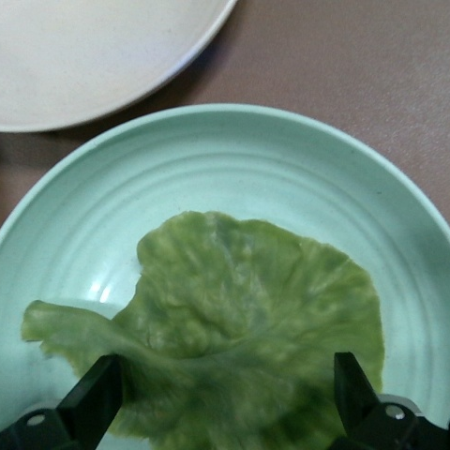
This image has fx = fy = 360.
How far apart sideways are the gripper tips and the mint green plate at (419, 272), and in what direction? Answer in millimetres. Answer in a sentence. The left-right offset of the mint green plate at (419, 272) with respect to the end effector is 76 mm right.
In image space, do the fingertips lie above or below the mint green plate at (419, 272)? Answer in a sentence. In the camera image, the fingertips are below the mint green plate at (419, 272).
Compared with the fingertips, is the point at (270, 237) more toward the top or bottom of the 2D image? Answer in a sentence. The point at (270, 237) is nearer the top of the 2D image than the fingertips.
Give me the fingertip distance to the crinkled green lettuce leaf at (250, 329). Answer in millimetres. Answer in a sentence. Right now, the crinkled green lettuce leaf at (250, 329) is 27 mm from the gripper tips.
